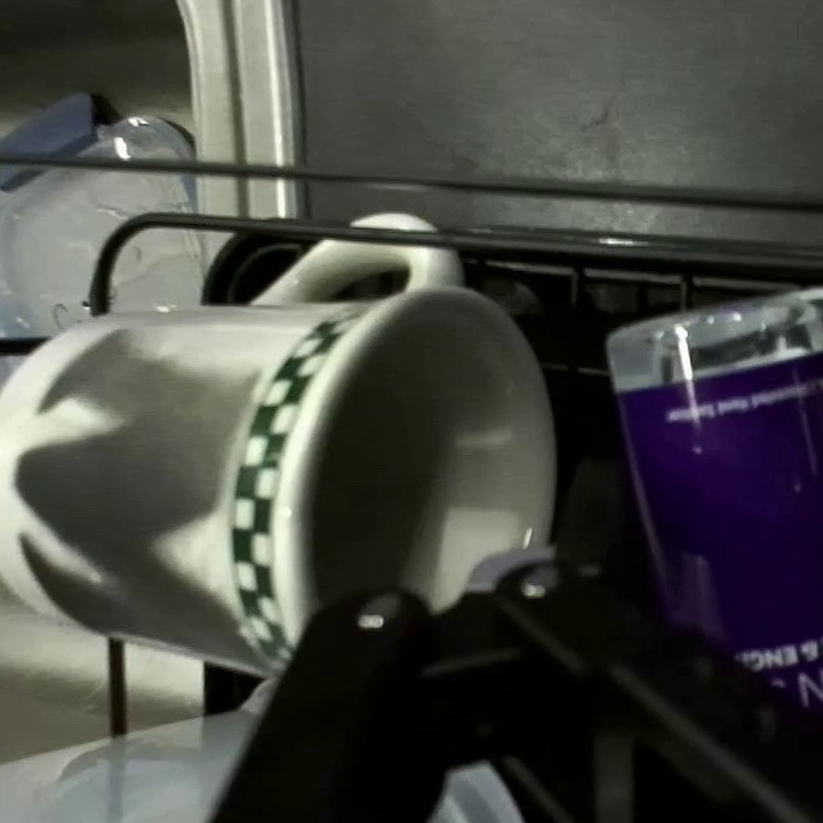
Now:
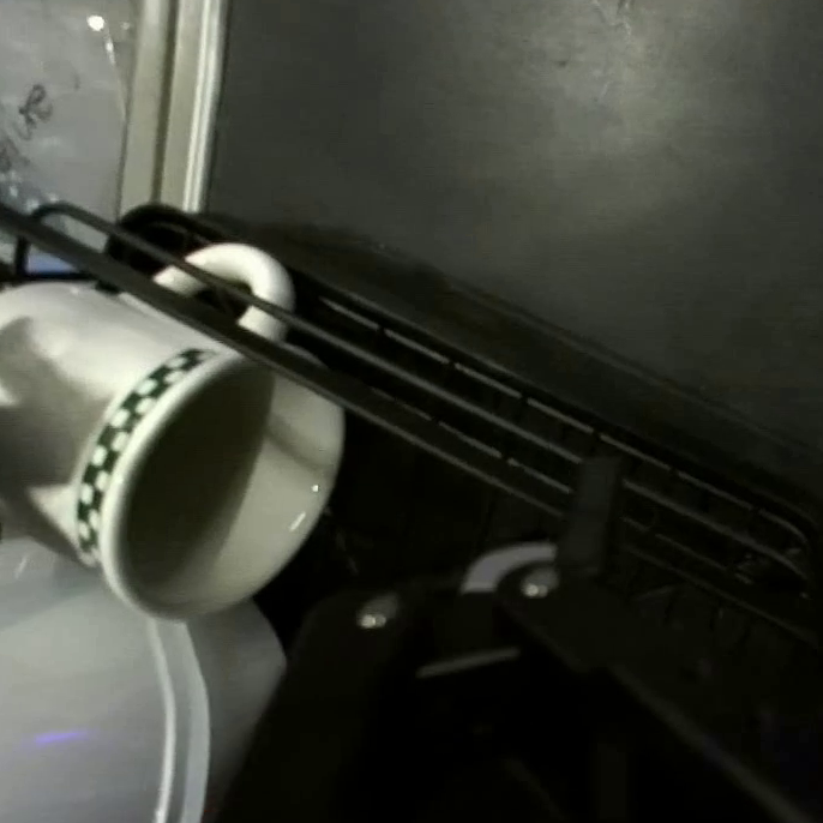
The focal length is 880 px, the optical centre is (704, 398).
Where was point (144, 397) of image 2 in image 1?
[307, 358]
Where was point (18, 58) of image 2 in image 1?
[73, 256]
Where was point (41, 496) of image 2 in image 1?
[175, 545]
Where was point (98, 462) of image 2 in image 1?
[256, 460]
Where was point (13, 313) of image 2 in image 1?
[103, 331]
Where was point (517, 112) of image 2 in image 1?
[672, 7]
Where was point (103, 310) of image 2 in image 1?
[221, 309]
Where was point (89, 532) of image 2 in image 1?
[254, 574]
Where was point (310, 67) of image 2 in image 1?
[407, 55]
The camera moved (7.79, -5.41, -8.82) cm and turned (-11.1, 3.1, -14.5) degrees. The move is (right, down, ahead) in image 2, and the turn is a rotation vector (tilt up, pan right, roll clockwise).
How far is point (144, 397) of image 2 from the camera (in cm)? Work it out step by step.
Match in image 1: (307, 358)
Lens distortion: small
With the camera's turn undone = (307, 358) rotated by (11.1, -3.1, 14.5) degrees = (278, 69)
Shift in y = 69 - 397 = -328 px
Pixels from centre = 69 - 398 = -329 px
Depth = (focal length × move down - pixels from centre × move ahead) / shift = (880 × (-5.41) - (-329) × (-8.82)) / (-328) = (-4760.8 - 2901.78) / (-328) = -7662.58 / (-328) = 23.4 cm
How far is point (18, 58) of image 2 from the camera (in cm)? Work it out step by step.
Match in image 1: (73, 256)
Lens distortion: small
With the camera's turn undone = (73, 256) rotated by (11.1, -3.1, 14.5) degrees = (34, -118)
Shift in y = -118 - 58 = -176 px
Pixels from centre = -118 - 398 = -516 px
Depth = (focal length × move down - pixels from centre × move ahead) / shift = (880 × (-5.41) - (-516) × (-8.82)) / (-176) = (-4760.8 - 4551.12) / (-176) = -9311.92 / (-176) = 52.9 cm
